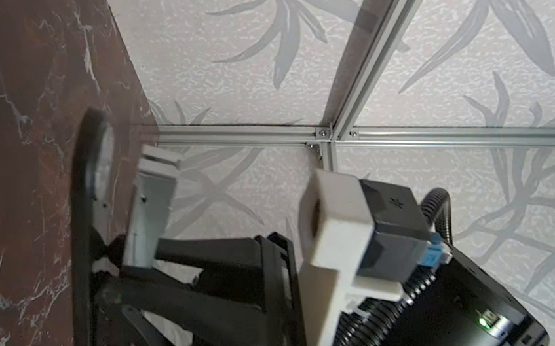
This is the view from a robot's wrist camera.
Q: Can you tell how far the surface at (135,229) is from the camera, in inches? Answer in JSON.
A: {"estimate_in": 7.7}
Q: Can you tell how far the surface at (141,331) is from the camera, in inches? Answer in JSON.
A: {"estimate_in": 8.5}
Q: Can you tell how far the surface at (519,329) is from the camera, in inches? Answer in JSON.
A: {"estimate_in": 10.3}
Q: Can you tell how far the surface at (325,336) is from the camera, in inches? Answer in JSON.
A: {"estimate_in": 8.5}
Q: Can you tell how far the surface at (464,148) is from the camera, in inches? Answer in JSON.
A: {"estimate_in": 40.0}
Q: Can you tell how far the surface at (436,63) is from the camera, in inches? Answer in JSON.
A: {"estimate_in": 30.4}
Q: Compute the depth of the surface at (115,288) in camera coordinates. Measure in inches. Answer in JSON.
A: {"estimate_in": 8.0}
